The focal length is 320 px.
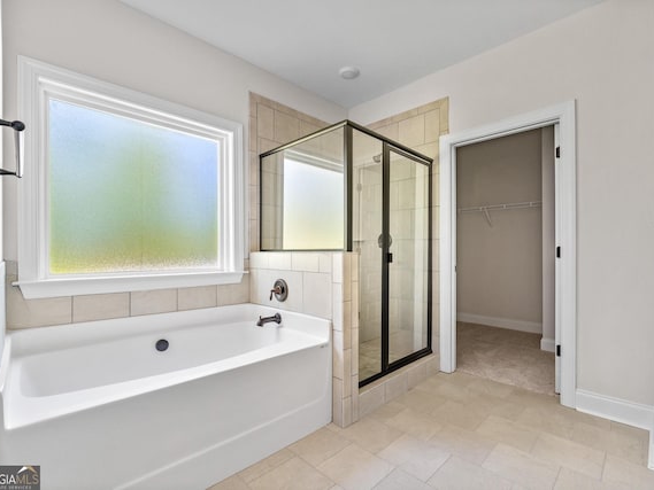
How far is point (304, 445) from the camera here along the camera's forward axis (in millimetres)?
1758

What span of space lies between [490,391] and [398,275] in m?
1.09

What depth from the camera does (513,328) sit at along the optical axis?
418 cm

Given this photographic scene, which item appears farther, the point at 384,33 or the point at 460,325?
the point at 460,325

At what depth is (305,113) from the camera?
323 centimetres

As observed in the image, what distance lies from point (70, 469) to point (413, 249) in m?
2.46

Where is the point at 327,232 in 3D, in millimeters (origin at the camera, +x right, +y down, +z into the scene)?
(3, -90, 2284)

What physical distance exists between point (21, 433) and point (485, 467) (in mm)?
1901

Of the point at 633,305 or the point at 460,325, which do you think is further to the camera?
the point at 460,325

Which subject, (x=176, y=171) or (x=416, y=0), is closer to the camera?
(x=416, y=0)

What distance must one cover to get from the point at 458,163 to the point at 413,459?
409cm

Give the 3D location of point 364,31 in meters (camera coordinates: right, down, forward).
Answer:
(0.28, -1.59, 2.38)

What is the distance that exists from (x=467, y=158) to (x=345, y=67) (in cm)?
259

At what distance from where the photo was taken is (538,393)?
7.71 ft

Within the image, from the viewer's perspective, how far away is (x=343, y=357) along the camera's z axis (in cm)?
197

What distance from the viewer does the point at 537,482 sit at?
57.2 inches

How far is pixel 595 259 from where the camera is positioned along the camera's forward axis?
2.05 m

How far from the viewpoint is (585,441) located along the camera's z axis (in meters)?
1.76

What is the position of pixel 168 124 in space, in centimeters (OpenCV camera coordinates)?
(-117, -89, 241)

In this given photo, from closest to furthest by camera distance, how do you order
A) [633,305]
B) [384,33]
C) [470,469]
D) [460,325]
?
[470,469] < [633,305] < [384,33] < [460,325]

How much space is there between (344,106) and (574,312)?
2.92 meters

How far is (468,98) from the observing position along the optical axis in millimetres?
2681

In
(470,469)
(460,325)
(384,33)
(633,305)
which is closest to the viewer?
(470,469)
